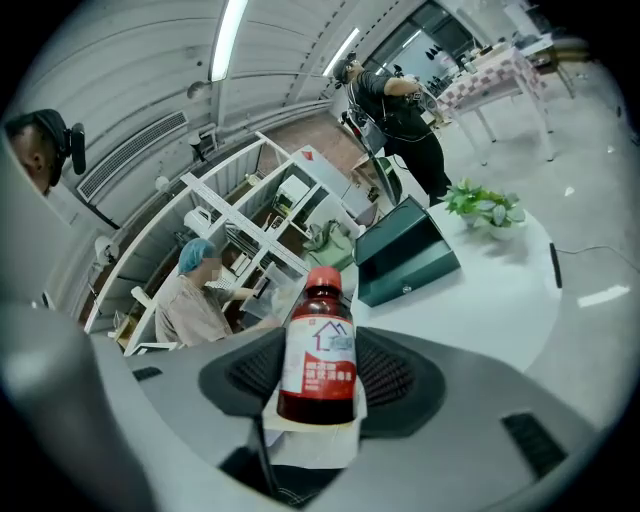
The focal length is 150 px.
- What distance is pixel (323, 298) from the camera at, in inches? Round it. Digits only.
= 4
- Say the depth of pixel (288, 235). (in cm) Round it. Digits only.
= 199
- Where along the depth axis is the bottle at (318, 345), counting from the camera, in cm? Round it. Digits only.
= 8
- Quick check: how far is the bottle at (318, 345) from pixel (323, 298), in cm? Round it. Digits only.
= 3
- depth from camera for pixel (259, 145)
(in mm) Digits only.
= 1452
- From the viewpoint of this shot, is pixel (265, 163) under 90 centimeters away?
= no
